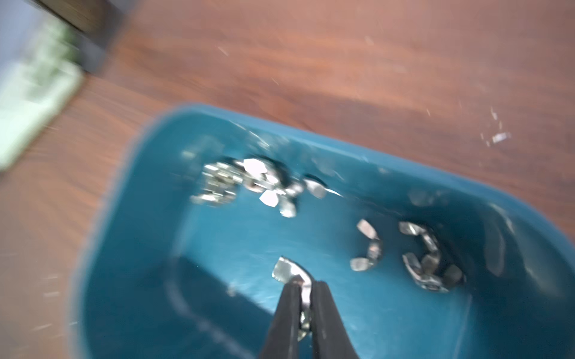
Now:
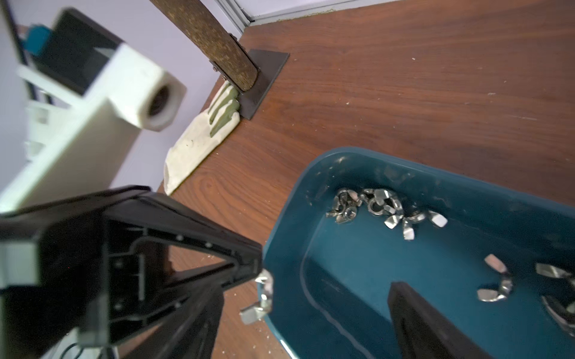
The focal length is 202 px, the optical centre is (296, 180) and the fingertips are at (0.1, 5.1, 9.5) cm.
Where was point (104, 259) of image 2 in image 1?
out of view
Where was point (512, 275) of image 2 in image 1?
[380, 239]
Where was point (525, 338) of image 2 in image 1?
[388, 300]
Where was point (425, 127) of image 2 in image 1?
[306, 81]
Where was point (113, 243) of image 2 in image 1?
out of view
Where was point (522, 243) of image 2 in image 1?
[388, 205]
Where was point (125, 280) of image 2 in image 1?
out of view
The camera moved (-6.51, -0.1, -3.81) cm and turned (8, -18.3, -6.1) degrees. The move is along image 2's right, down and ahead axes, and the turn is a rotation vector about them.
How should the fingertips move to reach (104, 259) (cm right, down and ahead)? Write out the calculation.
Match in image 1: out of view, so can't triangulate
Depth by eye ≈ 9.2 cm
Right of the camera ≈ -8.8 cm
Down from the camera ≈ 3.4 cm
Offset = (right, down, depth) − fingertips = (-8.8, 3.4, 9.2) − (0.1, 5.1, 9.5) = (-8.9, -1.7, -0.3) cm
If I closed now, would that point be between the fingertips? no
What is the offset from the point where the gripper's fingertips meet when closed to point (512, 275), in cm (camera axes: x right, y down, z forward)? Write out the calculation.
Match in image 1: (380, 239)
Lens distortion: small
Without the rotation = (380, 239) rotated by (-8, 18.3, 6.1) degrees = (469, 304)
Shift in x = 469 − 512 = -43 px
Pixels from centre = 469 − 296 = 173 px
Depth = (focal length × move right − pixels from centre × move ahead) ÷ shift = (202 × (-6.51) − 173 × (-3.81)) ÷ (-43) = (-1315.02 − (-659.13)) ÷ (-43) = -655.89 ÷ (-43) = 15.3 cm
Right of the camera ≈ 16.5 cm
Down from the camera ≈ 6.8 cm
Offset = (right, down, depth) − fingertips = (16.5, 6.8, 15.3) − (0.1, 5.1, 9.5) = (16.4, 1.7, 5.8) cm
If I closed now, would that point be between the fingertips? no
